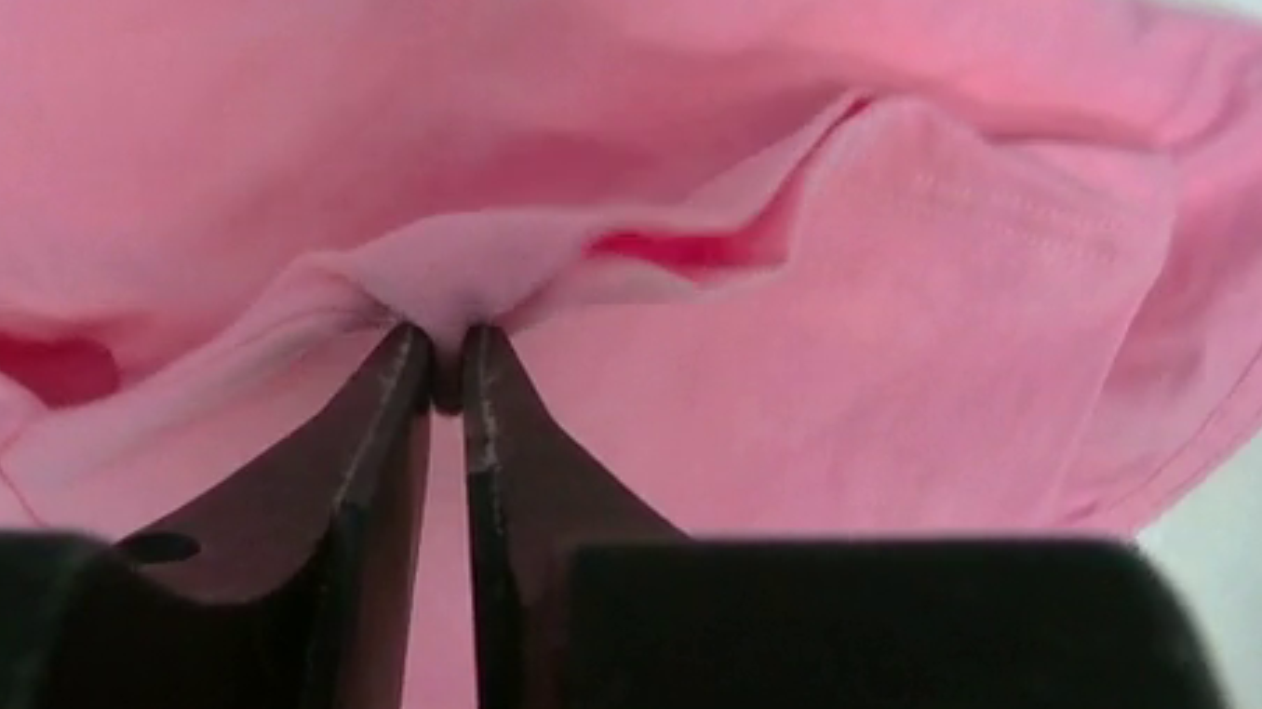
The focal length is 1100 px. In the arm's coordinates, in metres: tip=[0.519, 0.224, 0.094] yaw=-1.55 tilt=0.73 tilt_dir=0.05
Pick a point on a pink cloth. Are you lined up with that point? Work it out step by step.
Pink cloth: pixel (104, 34)
Spot straight below the gripper: (456, 311)
Error right in the image ≈ -0.071 m
Error up in the image ≈ 0.043 m
Image right, in the arm's axes = (cos(yaw), sin(yaw)) = (cos(-1.55), sin(-1.55)) = (0.021, -1.000)
Image up, in the arm's axes = (-sin(yaw), cos(yaw)) = (1.000, 0.021)
Move = error right × image right + error up × image up = -0.071 × (0.021, -1.000) + 0.043 × (1.000, 0.021) = (0.042, 0.072) m
Target = tip + move = (0.519, 0.224) + (0.042, 0.072) = (0.561, 0.296) m
Distance to move = √(0.042² + 0.072²) = 0.083 m
Lined up (within 0.02 m)? 0.083 ≥ 0.02, so no
